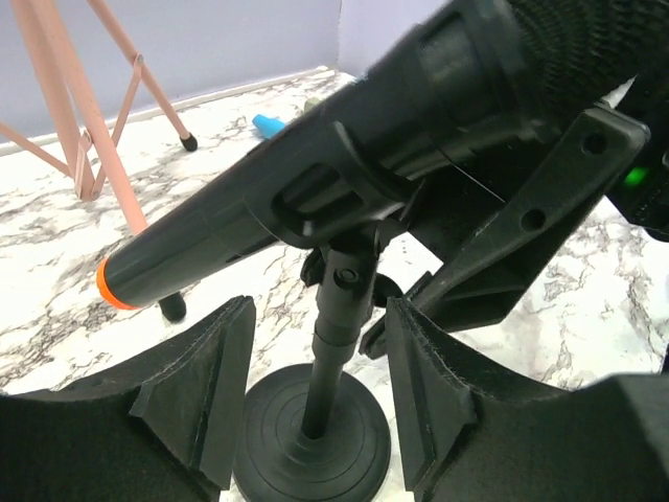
> Calculate the distance from pixel (13, 287) to pixel (350, 21). I need it in m.
0.779 m
> Calculate the distance from pixel (208, 139) to pixel (632, 49). I need it in m.
0.569 m
> Calculate the distance from pixel (178, 124) to pixel (347, 366). I need it in m.
0.375 m
> Tell me the distance from the viewpoint to pixel (347, 366). I need it in m.
0.340 m
> is pixel (507, 249) closer than 0.1 m to the camera
(yes/no)
no
